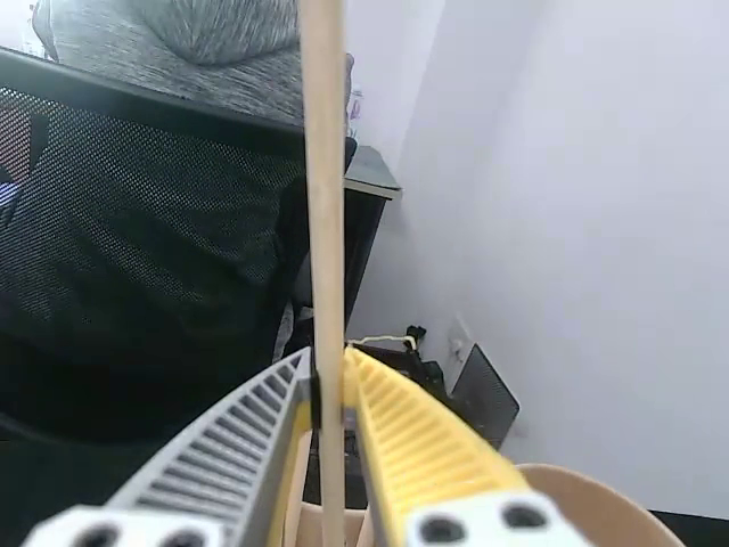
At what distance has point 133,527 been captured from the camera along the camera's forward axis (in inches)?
2.78

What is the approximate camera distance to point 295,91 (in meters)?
0.599

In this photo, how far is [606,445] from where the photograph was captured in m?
0.853

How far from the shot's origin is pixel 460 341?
51.45 inches

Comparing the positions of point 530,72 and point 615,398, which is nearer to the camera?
point 615,398

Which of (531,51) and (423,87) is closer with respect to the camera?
(531,51)

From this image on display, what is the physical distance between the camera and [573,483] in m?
0.185

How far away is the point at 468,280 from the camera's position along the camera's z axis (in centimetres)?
128.6

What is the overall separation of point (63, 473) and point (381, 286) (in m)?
1.336

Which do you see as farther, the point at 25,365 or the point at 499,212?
the point at 499,212

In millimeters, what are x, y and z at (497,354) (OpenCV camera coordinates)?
(326, 197, 1161)

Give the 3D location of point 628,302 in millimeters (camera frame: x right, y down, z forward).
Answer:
(446, 57, 839)

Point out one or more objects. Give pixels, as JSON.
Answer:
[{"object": "mesh chair", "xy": [137, 251]}, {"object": "wooden chopstick", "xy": [321, 171]}]

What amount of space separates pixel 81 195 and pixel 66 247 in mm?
71

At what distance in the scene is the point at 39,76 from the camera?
46.5 cm

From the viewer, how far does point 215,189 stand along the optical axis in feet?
1.934

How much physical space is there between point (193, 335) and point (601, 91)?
0.808 m

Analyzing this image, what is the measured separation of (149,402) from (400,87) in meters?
1.253
